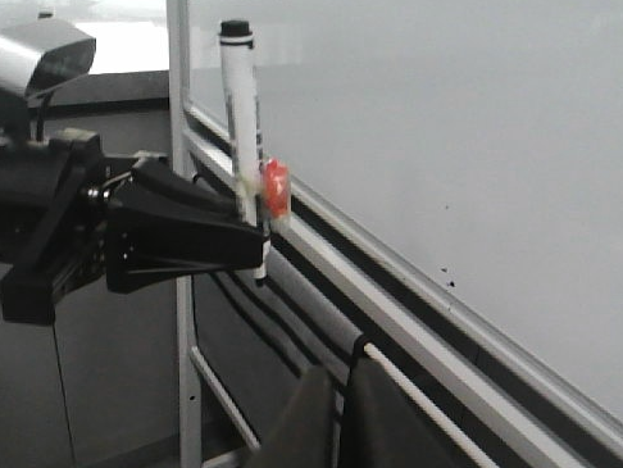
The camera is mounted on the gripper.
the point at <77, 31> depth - 31cm
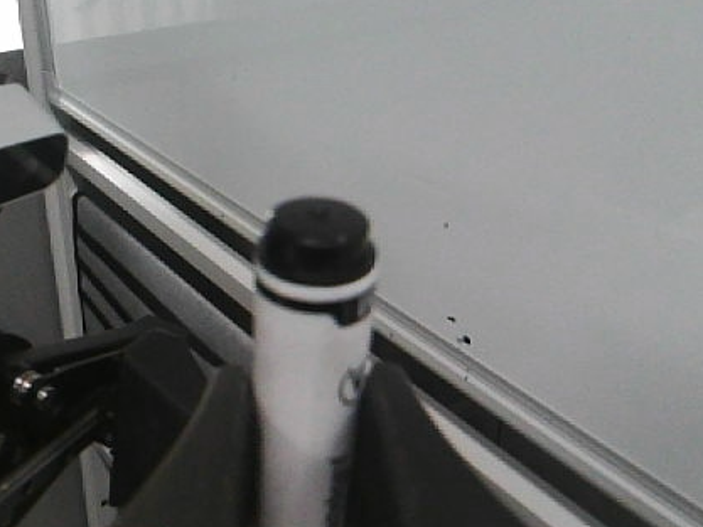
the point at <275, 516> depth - 11cm
